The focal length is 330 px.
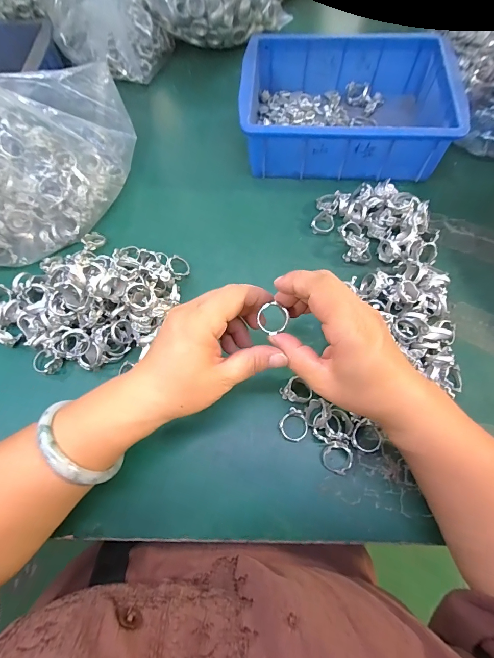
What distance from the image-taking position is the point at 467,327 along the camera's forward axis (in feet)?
1.080

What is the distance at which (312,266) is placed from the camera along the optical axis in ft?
1.197

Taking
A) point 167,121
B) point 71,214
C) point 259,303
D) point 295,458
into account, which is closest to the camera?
point 259,303

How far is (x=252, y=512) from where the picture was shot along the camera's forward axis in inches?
10.92

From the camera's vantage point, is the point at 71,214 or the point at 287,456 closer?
the point at 287,456

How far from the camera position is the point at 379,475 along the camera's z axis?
0.921ft

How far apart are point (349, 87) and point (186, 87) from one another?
0.243 meters

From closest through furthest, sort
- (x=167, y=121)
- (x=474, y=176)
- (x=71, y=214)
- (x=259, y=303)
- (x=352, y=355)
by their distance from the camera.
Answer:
1. (x=352, y=355)
2. (x=259, y=303)
3. (x=71, y=214)
4. (x=474, y=176)
5. (x=167, y=121)

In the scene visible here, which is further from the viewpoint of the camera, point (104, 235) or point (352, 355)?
point (104, 235)

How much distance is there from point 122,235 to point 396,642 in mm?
418

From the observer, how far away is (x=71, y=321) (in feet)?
1.032

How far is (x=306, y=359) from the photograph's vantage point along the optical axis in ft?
0.774

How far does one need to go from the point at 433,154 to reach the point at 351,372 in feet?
0.998

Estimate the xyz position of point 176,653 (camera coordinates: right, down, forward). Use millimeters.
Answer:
(-37, 170, 170)

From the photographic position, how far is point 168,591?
20.5cm

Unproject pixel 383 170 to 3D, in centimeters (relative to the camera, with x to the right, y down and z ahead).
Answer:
(16.2, -18.8, 38.5)

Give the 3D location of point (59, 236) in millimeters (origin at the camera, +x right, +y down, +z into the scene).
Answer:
(-213, -105, 369)

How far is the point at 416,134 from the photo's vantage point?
343mm

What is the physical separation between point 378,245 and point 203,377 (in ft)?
0.846

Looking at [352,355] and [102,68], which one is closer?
[352,355]

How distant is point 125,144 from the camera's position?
426mm

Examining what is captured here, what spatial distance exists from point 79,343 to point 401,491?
316 mm

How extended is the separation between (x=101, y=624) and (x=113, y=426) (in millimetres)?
103
